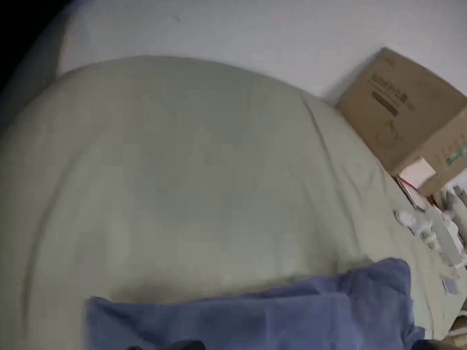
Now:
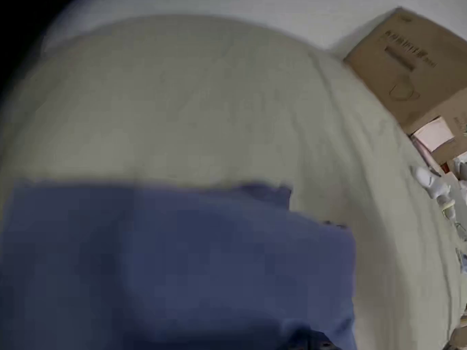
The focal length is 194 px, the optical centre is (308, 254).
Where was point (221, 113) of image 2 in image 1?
[271, 208]
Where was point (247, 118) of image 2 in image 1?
[285, 210]
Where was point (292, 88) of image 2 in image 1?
[304, 173]
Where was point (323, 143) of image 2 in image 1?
[328, 218]
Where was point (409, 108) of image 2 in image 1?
[393, 152]
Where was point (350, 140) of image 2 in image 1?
[345, 209]
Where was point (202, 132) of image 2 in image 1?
[265, 223]
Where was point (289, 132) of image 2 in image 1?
[309, 215]
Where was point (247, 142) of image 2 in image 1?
[289, 228]
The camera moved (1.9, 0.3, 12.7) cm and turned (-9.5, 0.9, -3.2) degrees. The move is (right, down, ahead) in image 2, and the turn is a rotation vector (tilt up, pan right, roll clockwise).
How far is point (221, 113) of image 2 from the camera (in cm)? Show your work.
Match in image 1: (271, 208)
Lens distortion: too large to triangulate
Depth by eye ≈ 11.7 cm
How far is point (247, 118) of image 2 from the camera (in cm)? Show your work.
Match in image 1: (285, 210)
Lens distortion: too large to triangulate
Depth by eye ≈ 12.9 cm
